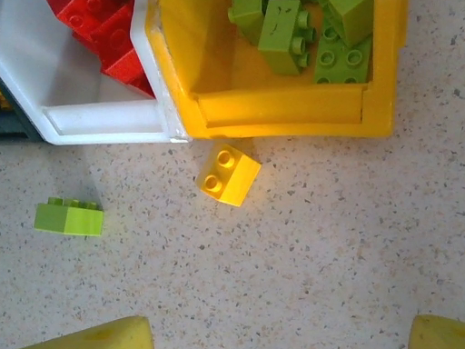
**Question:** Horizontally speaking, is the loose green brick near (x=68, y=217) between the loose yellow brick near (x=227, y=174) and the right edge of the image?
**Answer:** no

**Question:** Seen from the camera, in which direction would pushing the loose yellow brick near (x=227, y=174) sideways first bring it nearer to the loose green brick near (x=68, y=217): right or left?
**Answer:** left

